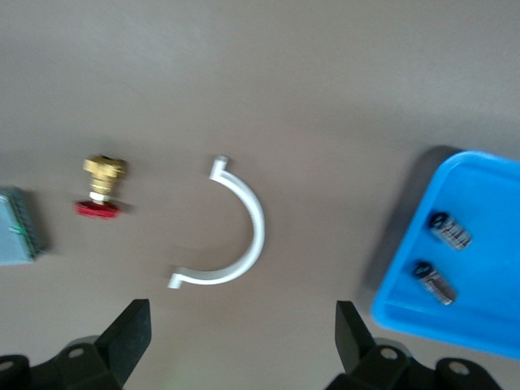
The depth at the tray @ (474, 186) is 398 mm.
The span of the dark cylindrical capacitor @ (444, 227) along its longest direction is 54 mm.
